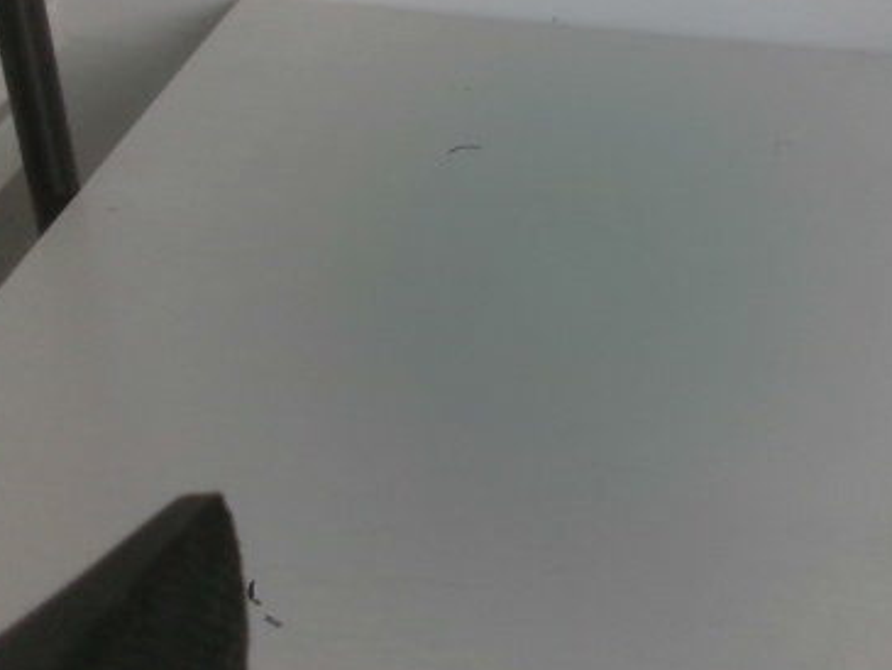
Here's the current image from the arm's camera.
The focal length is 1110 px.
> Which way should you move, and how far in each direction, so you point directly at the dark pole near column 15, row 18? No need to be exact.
Left 19 centimeters, then up 2 centimeters.
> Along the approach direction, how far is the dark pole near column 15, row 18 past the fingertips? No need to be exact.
30 centimeters.
